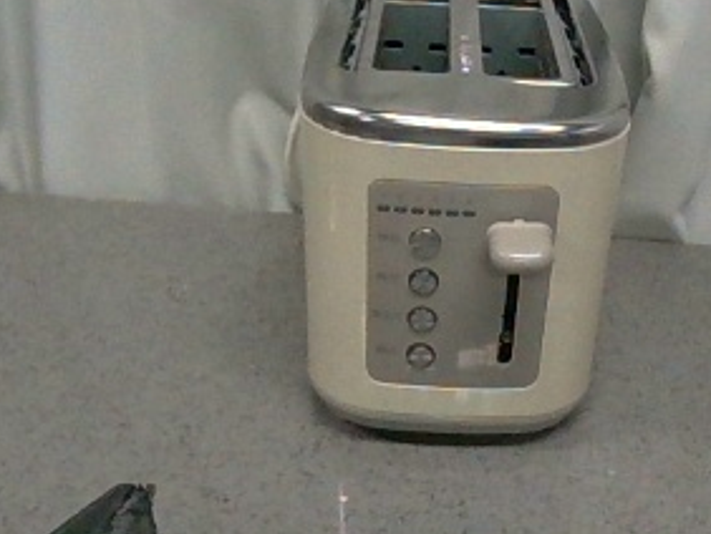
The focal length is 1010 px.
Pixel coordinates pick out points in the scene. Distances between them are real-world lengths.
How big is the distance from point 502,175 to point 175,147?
37.0 cm

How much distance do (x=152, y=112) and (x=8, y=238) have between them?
131 mm

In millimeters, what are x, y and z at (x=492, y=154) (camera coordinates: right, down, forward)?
(58, -47, 424)

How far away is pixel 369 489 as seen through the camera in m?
0.487

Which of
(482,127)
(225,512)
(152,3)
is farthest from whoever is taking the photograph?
(152,3)

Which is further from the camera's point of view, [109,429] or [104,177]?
[104,177]

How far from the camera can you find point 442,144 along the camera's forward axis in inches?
16.72

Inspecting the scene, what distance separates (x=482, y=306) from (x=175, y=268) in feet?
0.924

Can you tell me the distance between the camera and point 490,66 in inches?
21.20

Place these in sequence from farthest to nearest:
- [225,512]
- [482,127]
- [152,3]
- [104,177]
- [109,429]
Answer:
[104,177]
[152,3]
[109,429]
[225,512]
[482,127]

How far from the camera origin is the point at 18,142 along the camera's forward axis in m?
0.765

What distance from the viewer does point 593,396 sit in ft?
1.812

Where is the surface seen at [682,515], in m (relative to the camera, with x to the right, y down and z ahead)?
(0.158, 0.120, 0.468)

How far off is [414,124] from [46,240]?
377 mm

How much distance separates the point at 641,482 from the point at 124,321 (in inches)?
12.58

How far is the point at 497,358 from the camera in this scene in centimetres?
47.5

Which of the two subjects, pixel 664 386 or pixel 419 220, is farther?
pixel 664 386

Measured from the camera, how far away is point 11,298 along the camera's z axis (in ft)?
2.130

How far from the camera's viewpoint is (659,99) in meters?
0.636

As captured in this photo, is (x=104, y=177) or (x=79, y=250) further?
(x=104, y=177)

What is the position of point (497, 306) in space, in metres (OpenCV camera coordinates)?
(0.066, 0.018, 0.458)

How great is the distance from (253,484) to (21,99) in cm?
38.5

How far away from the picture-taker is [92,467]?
0.505 meters
